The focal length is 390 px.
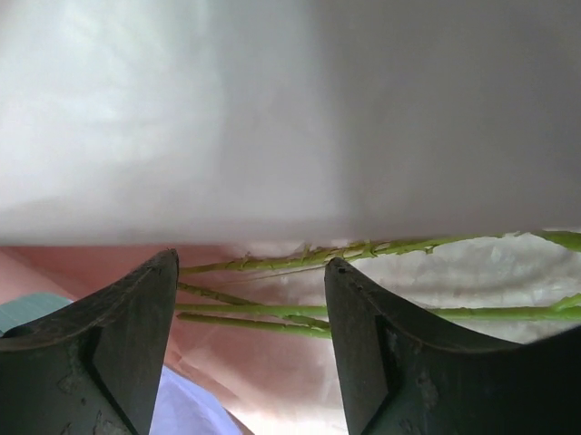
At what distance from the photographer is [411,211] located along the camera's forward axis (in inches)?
6.76

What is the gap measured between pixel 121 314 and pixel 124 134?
0.470 feet

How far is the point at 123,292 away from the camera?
0.325 ft

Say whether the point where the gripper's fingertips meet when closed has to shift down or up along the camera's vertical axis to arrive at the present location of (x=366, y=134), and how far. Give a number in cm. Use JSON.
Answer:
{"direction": "up", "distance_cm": 5.3}

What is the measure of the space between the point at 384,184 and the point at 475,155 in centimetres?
3.7

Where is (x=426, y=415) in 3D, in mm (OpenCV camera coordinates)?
(22, 32, 65)

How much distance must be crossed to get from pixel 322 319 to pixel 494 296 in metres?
0.08

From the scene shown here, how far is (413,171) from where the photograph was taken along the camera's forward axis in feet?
0.55

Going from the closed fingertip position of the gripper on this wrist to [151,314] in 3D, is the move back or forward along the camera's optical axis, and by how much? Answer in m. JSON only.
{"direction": "back", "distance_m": 0.039}

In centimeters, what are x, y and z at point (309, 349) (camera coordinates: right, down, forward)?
(1.0, 7.3, 21.8)

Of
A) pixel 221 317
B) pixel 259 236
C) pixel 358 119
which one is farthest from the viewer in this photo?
pixel 221 317

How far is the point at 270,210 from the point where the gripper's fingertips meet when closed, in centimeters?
5.8

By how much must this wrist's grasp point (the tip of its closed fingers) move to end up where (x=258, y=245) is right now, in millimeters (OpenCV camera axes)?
(-2, -2, 66)

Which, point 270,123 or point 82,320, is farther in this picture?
point 270,123

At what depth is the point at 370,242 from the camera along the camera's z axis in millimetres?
184

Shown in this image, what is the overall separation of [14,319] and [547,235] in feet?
1.65

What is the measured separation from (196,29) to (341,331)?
0.14 meters

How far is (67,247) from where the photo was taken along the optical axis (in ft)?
0.76

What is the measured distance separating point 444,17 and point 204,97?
4.13 inches

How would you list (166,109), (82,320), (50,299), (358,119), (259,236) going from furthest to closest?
(50,299) → (259,236) → (166,109) → (358,119) → (82,320)

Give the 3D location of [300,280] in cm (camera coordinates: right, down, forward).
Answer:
(0.5, 3.3, 20.9)

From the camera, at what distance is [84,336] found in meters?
0.07

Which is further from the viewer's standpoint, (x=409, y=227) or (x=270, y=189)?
(x=270, y=189)

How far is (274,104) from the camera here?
179 mm

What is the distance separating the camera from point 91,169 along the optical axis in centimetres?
21.5

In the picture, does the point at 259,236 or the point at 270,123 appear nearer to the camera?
the point at 270,123

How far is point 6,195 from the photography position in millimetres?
228
